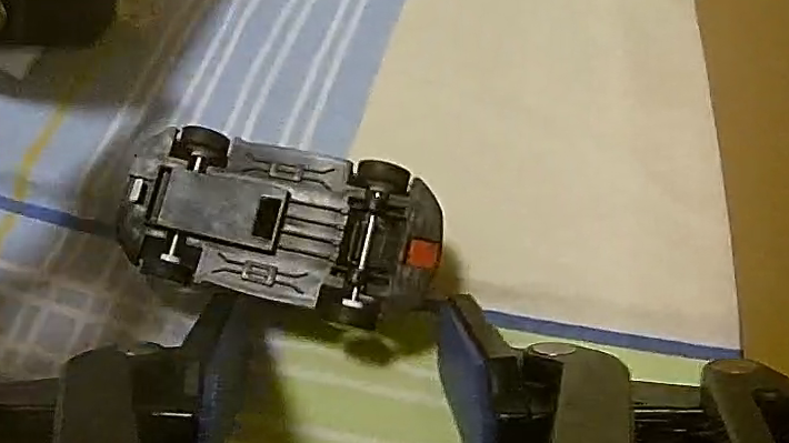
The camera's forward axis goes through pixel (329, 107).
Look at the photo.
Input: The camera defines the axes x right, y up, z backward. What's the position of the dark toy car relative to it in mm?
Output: (-13, -17, -138)
